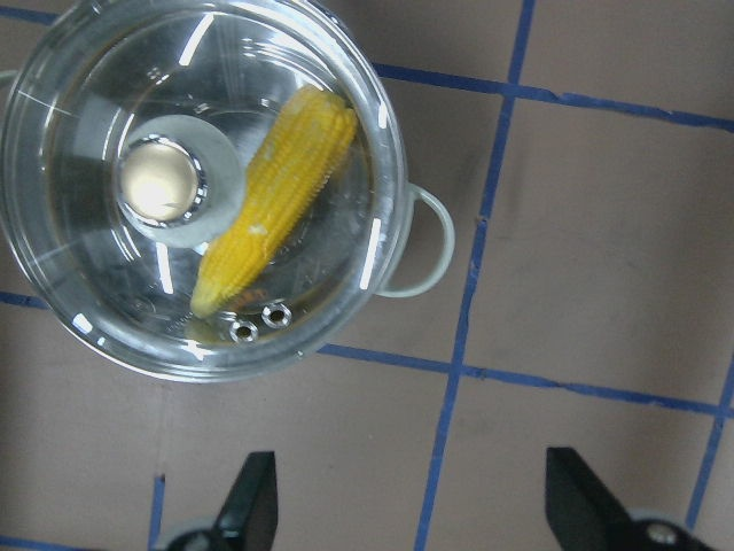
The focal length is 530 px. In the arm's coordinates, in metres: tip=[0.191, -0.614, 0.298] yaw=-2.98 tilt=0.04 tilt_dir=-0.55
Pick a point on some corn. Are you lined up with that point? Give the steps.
Corn: pixel (306, 142)
Spot straight below the gripper: (394, 312)
Offset right in the image: about -0.055 m
Offset up in the image: about 0.129 m
Image right, in the arm's axes = (cos(yaw), sin(yaw)) = (cos(-2.98), sin(-2.98)) = (-0.987, -0.161)
Image up, in the arm's axes = (-sin(yaw), cos(yaw)) = (0.161, -0.987)
Move = offset right * image right + offset up * image up = -0.055 * (-0.987, -0.161) + 0.129 * (0.161, -0.987) = (0.075, -0.118) m
New position = tip + move = (0.191, -0.614) + (0.075, -0.118) = (0.266, -0.732) m
Distance to move = sqrt(0.075^2 + (-0.118)^2) = 0.140 m
Lined up (within 0.02 m)? 0.140 >= 0.02, so no
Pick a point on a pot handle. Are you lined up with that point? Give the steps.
Pot handle: pixel (419, 194)
Spot straight below the gripper: (394, 312)
Offset right in the image: about 0.016 m
Offset up in the image: about 0.092 m
Image right, in the arm's axes = (cos(yaw), sin(yaw)) = (cos(-2.98), sin(-2.98)) = (-0.987, -0.161)
Image up, in the arm's axes = (-sin(yaw), cos(yaw)) = (0.161, -0.987)
Move = offset right * image right + offset up * image up = 0.016 * (-0.987, -0.161) + 0.092 * (0.161, -0.987) = (-0.001, -0.093) m
New position = tip + move = (0.191, -0.614) + (-0.001, -0.093) = (0.190, -0.707) m
Distance to move = sqrt((-0.001)^2 + (-0.093)^2) = 0.093 m
Lined up (within 0.02 m)? 0.093 >= 0.02, so no
